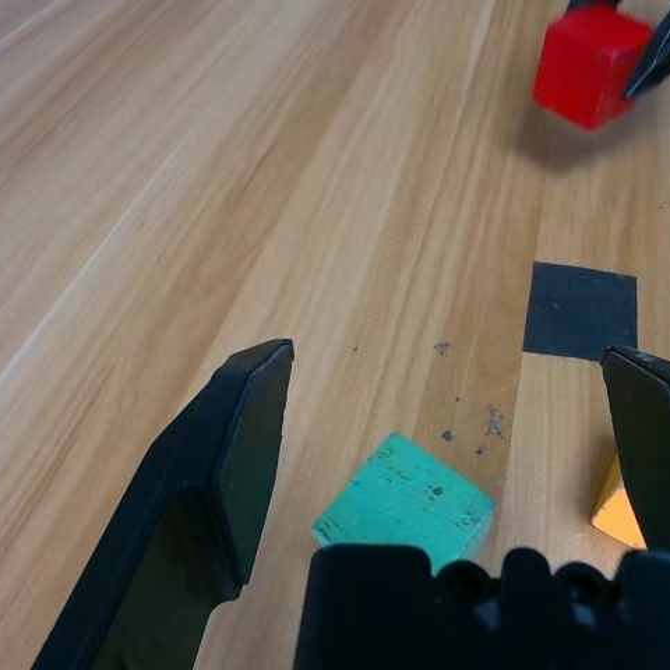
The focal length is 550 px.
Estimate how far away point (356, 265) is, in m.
0.28
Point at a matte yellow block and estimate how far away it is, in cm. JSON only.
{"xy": [614, 517], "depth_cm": 18.5}
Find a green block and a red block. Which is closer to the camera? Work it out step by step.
Green block: at (404, 499), depth ≈ 16.7 cm
Red block: at (593, 48), depth ≈ 27.0 cm
Depths: 16.7 < 27.0
Closer: green block
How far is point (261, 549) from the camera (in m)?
0.20
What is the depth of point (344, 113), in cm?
36.4
